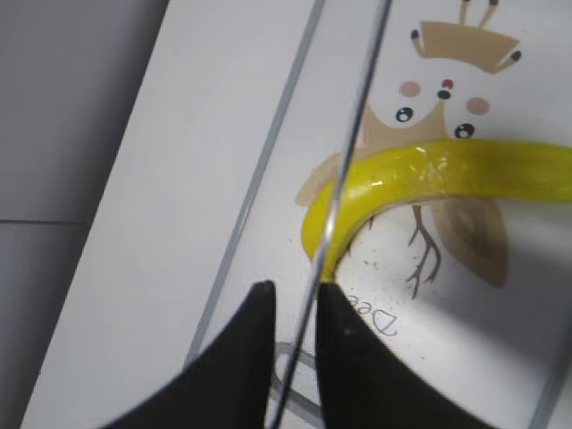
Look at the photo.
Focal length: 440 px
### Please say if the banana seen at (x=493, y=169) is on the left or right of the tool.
right

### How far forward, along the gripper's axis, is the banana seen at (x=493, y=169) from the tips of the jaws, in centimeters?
13.1 centimeters

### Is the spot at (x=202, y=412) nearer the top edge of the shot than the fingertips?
no

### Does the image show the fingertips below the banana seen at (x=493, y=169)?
yes

